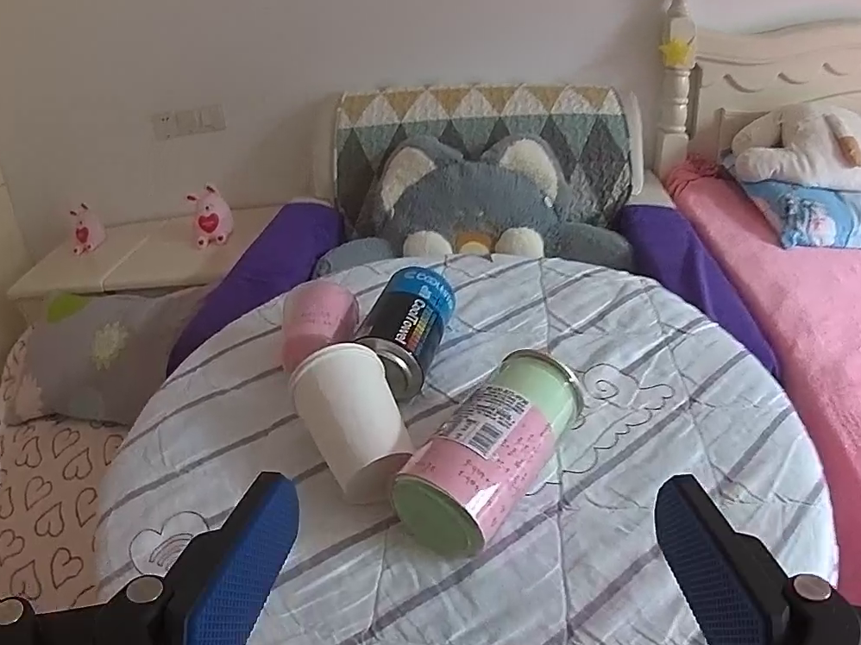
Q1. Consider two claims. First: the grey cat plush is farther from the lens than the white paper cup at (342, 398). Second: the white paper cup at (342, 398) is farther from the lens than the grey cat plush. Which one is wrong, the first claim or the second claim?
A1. The second claim

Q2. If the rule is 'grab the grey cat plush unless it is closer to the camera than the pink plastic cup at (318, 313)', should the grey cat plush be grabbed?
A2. Yes

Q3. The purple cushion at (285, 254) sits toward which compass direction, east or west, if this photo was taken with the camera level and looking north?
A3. West

